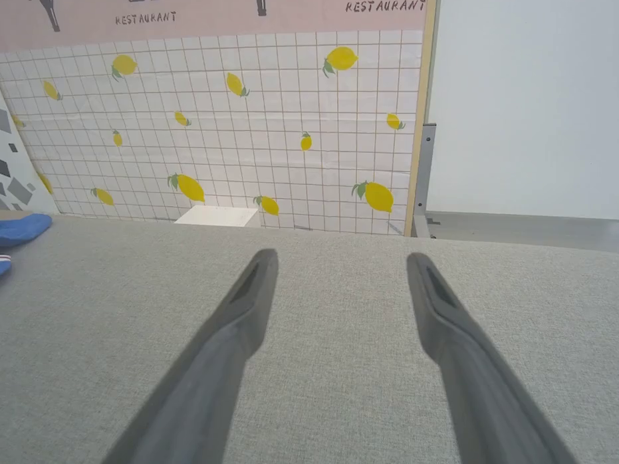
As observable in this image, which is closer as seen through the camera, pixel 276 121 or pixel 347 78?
pixel 347 78

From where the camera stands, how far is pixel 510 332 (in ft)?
0.910

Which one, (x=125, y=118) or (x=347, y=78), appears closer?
(x=347, y=78)

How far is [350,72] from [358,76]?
22mm

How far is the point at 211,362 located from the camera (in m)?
0.072

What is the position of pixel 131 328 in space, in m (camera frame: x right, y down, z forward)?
(-0.163, 0.089, 0.311)

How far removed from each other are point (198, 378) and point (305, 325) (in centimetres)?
23.9

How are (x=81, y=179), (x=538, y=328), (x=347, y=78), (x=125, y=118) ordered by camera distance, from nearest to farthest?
(x=538, y=328), (x=347, y=78), (x=125, y=118), (x=81, y=179)

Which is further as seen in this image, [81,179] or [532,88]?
[81,179]

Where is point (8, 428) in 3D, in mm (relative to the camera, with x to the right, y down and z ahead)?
(-215, 140, 237)

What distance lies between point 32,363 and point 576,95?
1.177 m

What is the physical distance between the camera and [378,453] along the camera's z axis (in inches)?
8.06

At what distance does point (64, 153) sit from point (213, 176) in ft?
1.677

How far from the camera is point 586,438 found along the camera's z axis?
0.661ft

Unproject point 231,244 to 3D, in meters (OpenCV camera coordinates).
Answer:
(-0.101, 0.016, 0.440)

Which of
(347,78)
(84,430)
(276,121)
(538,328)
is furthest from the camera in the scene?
(276,121)

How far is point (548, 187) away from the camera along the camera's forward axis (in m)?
0.940

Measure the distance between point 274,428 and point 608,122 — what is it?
1.111m

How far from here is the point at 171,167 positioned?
1.009 m

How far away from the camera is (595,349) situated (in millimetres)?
259

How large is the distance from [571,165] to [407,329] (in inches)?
37.46

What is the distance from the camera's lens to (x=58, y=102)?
38.54 inches

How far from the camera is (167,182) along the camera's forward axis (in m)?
1.040
